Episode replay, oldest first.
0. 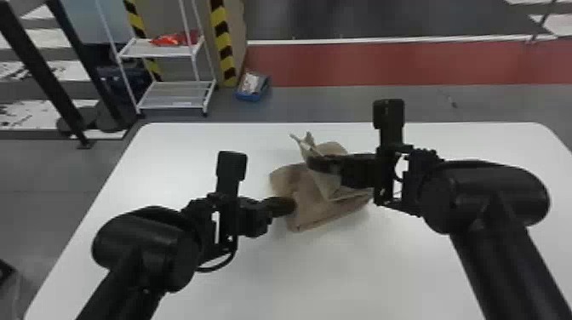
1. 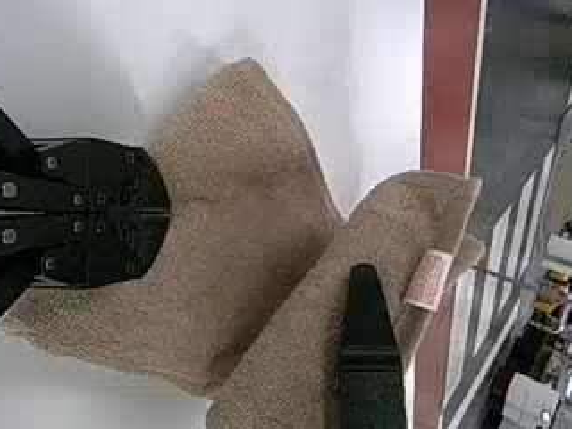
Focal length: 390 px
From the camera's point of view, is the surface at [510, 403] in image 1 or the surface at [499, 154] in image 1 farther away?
The surface at [510, 403] in image 1

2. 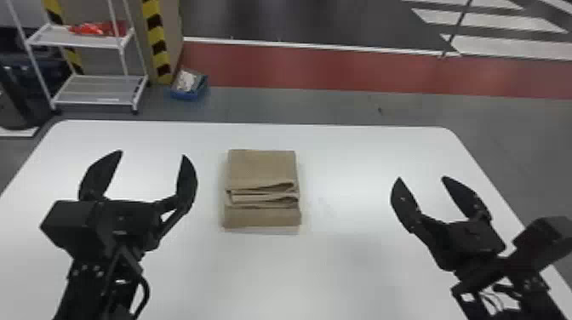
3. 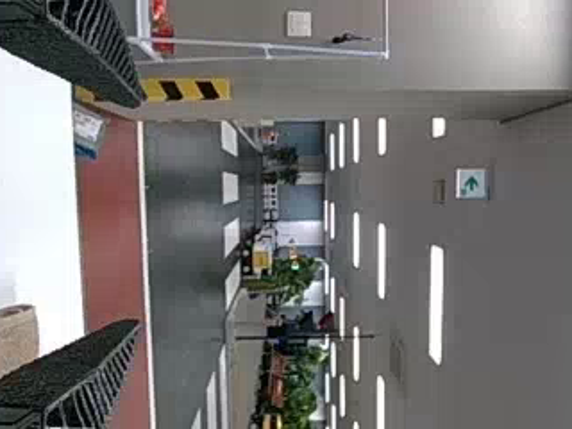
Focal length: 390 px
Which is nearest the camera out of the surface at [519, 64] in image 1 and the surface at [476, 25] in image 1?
The surface at [476, 25] in image 1

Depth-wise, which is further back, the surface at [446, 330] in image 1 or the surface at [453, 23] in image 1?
The surface at [446, 330] in image 1

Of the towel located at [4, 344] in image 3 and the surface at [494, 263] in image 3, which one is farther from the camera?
The surface at [494, 263] in image 3

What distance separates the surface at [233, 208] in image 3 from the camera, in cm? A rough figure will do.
799 cm

